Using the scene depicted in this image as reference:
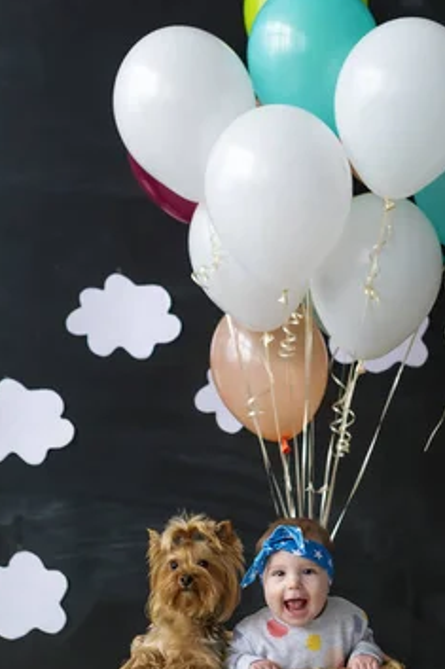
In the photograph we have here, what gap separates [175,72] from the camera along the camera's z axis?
7.45ft

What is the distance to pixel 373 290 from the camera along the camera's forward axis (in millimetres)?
2282

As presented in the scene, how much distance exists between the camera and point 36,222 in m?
3.25

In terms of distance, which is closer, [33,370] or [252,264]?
[252,264]

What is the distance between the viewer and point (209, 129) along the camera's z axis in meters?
2.29

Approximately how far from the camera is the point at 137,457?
10.5ft

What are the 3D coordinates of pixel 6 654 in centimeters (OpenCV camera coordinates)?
(-53, 79, 317)

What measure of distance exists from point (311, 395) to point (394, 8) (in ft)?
3.97

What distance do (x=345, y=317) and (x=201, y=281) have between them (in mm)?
287

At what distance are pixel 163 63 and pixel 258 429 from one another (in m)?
0.75

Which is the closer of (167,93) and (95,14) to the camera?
(167,93)

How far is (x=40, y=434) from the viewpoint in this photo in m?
3.21

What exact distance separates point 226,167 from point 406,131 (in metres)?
0.30

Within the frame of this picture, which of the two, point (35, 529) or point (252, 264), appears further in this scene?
point (35, 529)

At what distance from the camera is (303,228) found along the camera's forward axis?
2.11 meters

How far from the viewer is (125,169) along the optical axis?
3265mm

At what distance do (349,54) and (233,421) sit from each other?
118cm

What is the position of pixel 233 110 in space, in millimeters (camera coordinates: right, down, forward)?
(21, -398, 2312)

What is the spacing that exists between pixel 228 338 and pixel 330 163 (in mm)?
587

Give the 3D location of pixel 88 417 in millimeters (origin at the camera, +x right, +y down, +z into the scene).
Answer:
(-334, 207, 3208)

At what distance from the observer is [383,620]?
3.15 metres
